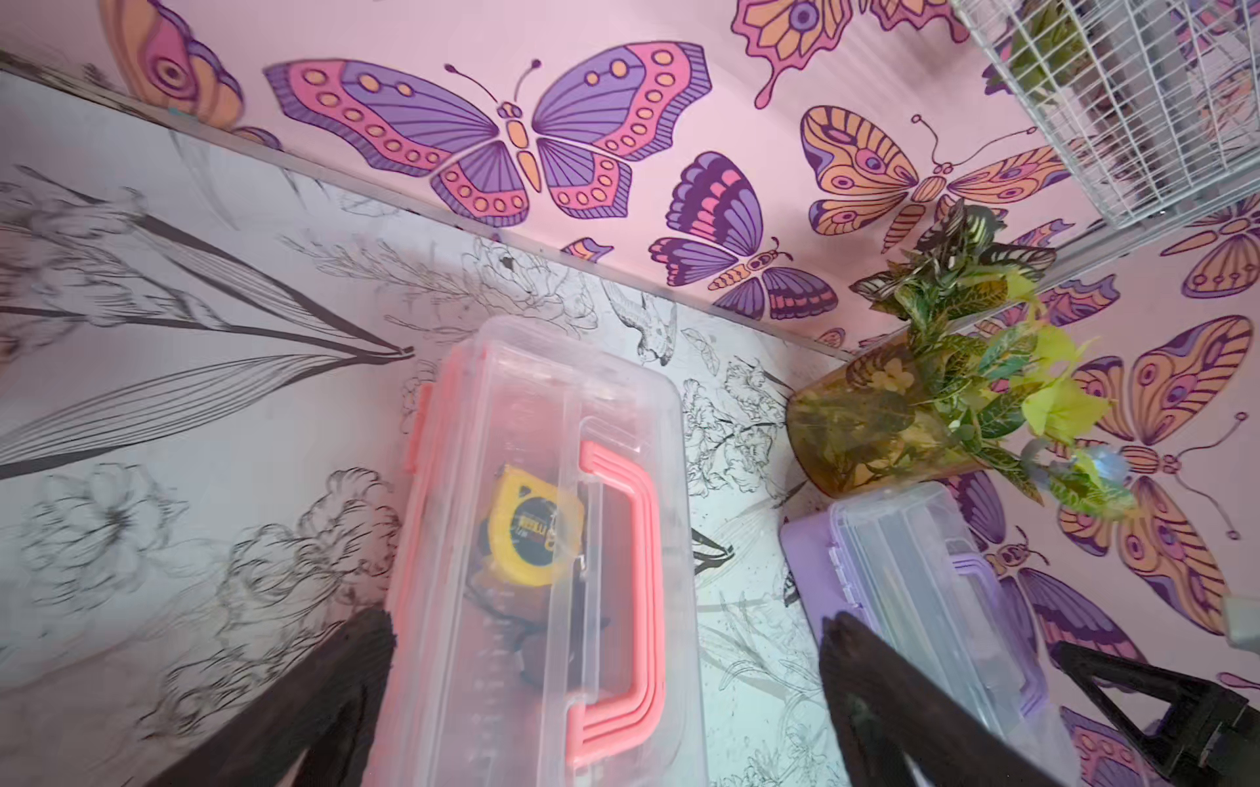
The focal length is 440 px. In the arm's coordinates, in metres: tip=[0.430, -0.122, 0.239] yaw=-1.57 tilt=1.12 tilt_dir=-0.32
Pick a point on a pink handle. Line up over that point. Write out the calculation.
Pink handle: at (610, 725)
Where the gripper would land: (400, 662)
Gap right in the image ≈ 0.070 m
Gap up in the image ≈ -0.024 m
Image right, in the arm's axes = (cos(yaw), sin(yaw)) = (cos(-1.57), sin(-1.57)) = (0.001, -1.000)
Image up, in the arm's axes = (-sin(yaw), cos(yaw)) = (1.000, 0.001)
Move = gap right × image right + gap up × image up = 0.070 × (0.001, -1.000) + (-0.024) × (1.000, 0.001) = (-0.024, -0.070) m
Goal = tip + move = (0.430, -0.122) + (-0.024, -0.070) = (0.406, -0.192) m
Distance to move = √((-0.024)² + (-0.070)²) = 0.074 m
Lined up already (within 0.02 m)? 0.074 ≥ 0.02, so no
